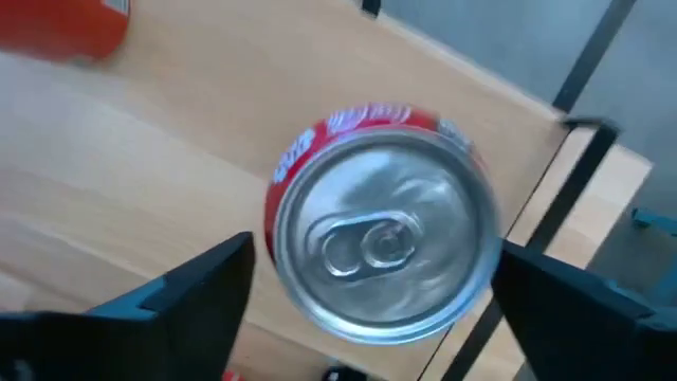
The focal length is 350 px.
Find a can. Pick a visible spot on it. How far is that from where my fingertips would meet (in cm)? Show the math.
Where the fingertips would meet: pixel (379, 250), depth ≈ 10.9 cm
Can: pixel (382, 218), depth ≈ 8.5 cm
Forward = object depth - fingertip depth = 8.5 - 10.9 = -2.4 cm
Right of the fingertips ≈ -0.2 cm
Down from the fingertips ≈ -1.2 cm
Straight-line distance = √(forward² + right² + down²) = √((-2.4)² + (-0.2)² + (-1.2)²) = 2.7 cm
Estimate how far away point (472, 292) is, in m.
0.092
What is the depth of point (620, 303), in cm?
6.7
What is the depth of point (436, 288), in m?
0.092
